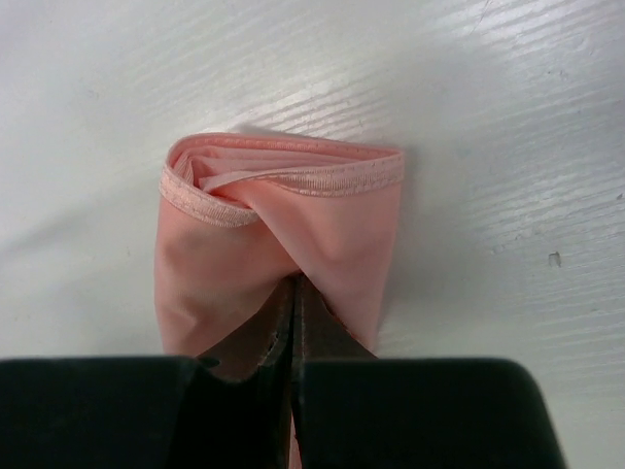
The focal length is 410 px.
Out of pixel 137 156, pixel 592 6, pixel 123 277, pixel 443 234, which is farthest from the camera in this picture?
pixel 123 277

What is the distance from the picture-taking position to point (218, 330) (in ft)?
0.522

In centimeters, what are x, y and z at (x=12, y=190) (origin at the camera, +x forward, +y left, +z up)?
(18.8, 14.0, 2.1)

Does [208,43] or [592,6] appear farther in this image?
[208,43]

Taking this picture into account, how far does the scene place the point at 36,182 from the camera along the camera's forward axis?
18.2cm

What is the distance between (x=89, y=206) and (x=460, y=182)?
154 millimetres

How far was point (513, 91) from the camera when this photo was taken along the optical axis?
0.390ft

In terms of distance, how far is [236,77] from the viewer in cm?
14.1

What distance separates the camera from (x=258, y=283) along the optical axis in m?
0.149

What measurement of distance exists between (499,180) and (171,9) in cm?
12.4

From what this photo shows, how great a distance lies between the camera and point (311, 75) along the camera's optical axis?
0.438 feet

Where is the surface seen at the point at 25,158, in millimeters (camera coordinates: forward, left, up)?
(180, 128, 34)

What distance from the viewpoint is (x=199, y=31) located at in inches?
5.47

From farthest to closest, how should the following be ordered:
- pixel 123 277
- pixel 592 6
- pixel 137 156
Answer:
pixel 123 277 > pixel 137 156 > pixel 592 6

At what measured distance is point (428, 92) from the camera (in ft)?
0.411

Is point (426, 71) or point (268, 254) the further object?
point (268, 254)

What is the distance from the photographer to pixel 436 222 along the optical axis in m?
0.137

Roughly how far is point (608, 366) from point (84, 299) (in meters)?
0.221

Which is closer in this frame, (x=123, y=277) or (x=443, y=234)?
(x=443, y=234)

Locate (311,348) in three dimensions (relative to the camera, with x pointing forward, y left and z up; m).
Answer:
(0.082, 0.000, -0.023)

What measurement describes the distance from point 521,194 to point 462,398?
0.112 meters

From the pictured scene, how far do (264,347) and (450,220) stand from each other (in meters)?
0.081

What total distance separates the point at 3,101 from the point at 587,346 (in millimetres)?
248
